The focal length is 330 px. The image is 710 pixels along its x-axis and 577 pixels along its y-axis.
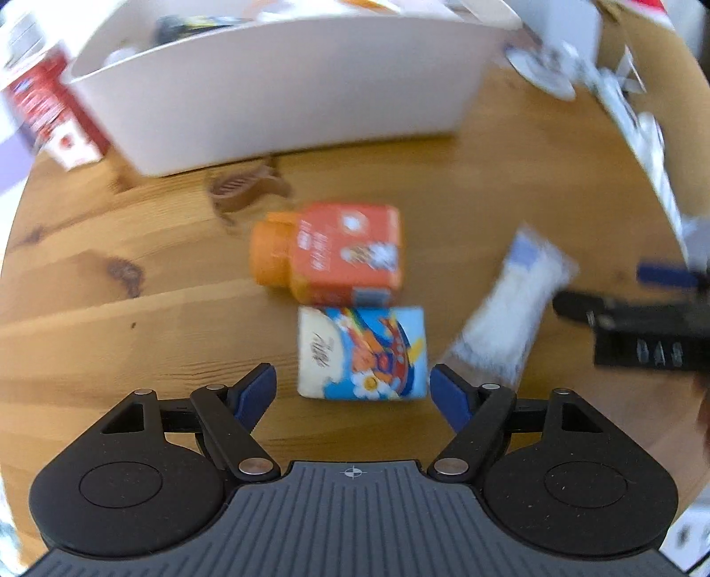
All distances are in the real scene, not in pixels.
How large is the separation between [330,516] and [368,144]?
25.9 centimetres

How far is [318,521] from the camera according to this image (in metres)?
0.045

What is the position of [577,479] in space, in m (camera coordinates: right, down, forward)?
(0.045, 0.038, 0.046)

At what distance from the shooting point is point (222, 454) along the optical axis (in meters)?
0.063

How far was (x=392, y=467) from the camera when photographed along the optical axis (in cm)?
6.0

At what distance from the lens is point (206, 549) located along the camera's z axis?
0.035 meters

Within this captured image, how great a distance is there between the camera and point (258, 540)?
39 mm

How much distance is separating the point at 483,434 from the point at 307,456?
12.7 cm

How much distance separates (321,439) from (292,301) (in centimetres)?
8.6

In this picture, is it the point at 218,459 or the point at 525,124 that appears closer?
the point at 218,459

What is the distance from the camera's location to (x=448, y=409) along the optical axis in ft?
0.353

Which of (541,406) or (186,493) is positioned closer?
(186,493)

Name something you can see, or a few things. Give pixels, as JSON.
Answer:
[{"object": "blue cartoon tissue pack", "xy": [361, 352]}, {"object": "orange bottle", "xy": [331, 252]}, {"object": "red-and-white carton", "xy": [49, 111]}, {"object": "brown hair clip", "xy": [246, 187]}, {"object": "white bin", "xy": [275, 102]}]

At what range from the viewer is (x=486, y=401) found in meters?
0.086

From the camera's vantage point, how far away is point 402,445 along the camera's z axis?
0.163 m

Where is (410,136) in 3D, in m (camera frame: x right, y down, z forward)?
(0.046, -0.124, 0.240)

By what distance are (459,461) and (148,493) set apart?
64 millimetres
